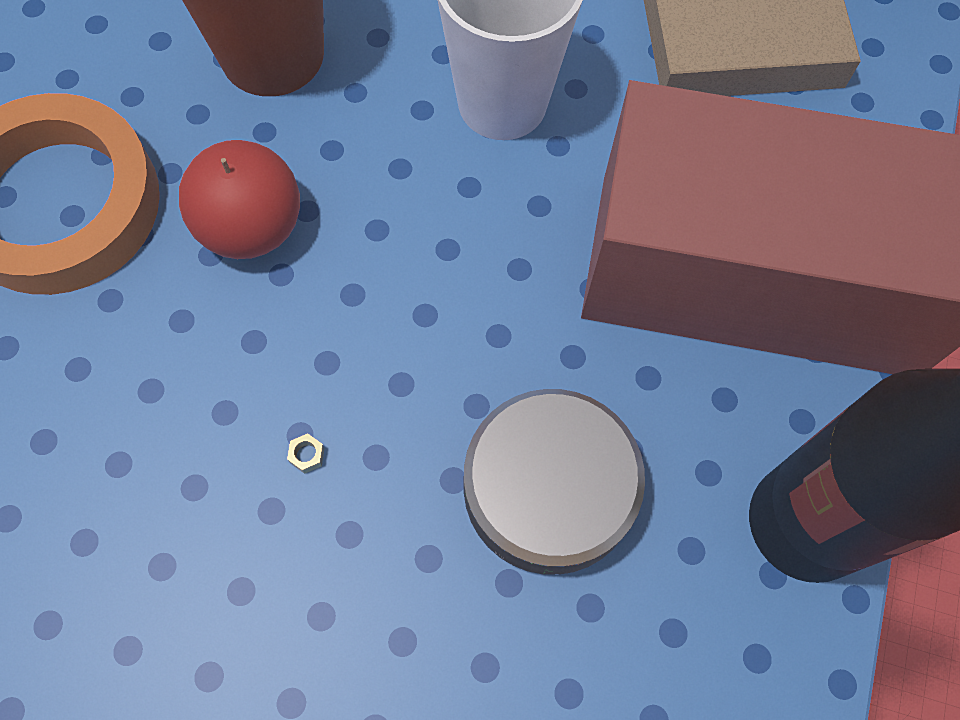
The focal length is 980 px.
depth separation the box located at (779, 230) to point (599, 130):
12.4 cm
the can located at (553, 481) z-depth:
45.6 cm
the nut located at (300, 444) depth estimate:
49.1 cm
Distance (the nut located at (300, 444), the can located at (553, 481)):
12.9 cm
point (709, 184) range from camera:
44.7 cm
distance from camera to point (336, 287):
52.7 cm
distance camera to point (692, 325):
50.4 cm
